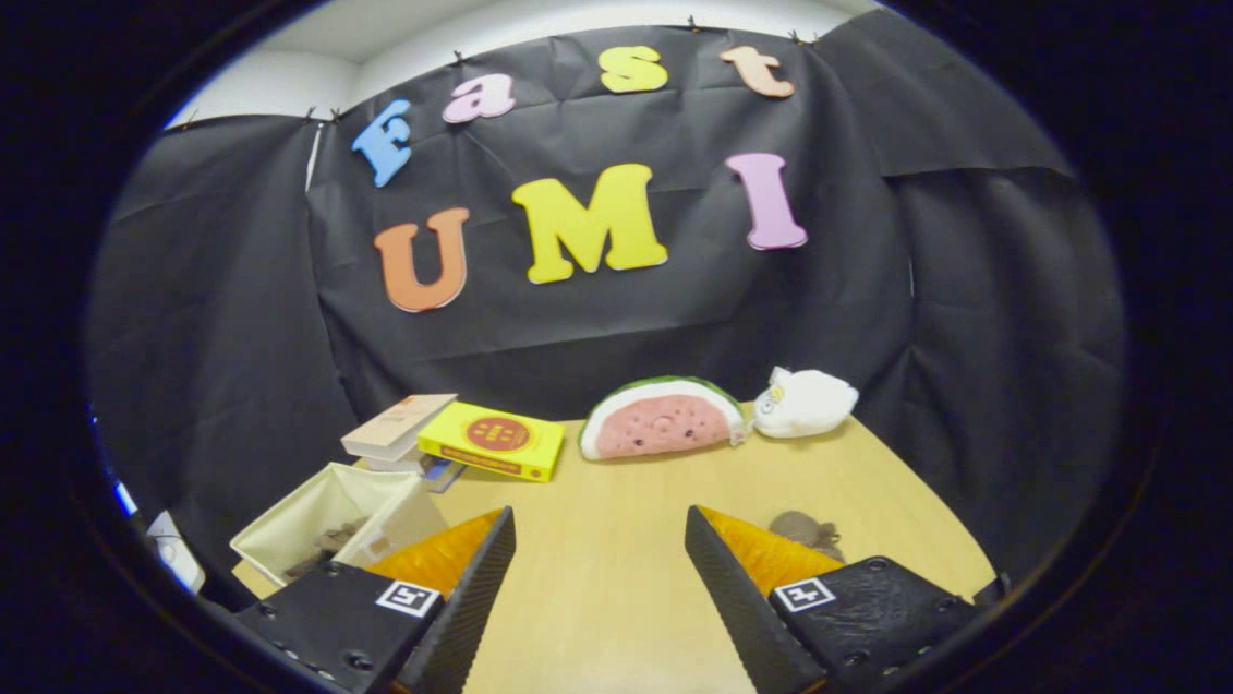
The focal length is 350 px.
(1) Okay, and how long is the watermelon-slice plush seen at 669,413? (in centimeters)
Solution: 28.7 centimeters
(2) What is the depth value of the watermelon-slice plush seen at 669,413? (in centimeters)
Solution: 60.6 centimeters
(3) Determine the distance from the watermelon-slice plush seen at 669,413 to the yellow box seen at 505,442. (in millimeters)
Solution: 312 millimeters
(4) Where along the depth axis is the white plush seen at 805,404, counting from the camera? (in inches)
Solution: 22.0 inches
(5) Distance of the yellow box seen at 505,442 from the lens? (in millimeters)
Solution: 627 millimeters
